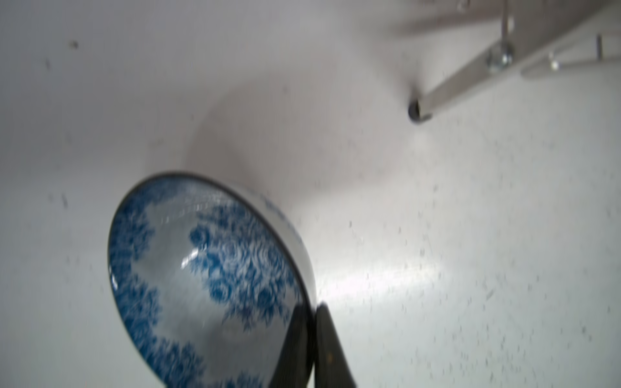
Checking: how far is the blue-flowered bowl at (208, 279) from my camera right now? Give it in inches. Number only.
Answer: 5.4
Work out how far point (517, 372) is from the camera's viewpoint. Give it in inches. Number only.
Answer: 7.3
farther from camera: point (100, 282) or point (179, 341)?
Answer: point (100, 282)
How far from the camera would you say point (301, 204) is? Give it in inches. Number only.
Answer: 6.7
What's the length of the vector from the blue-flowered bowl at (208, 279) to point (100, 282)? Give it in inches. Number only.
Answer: 4.5
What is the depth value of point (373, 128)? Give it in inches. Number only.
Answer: 6.5
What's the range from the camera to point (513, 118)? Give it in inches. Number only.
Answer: 6.5
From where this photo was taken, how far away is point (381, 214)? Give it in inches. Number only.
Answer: 6.7
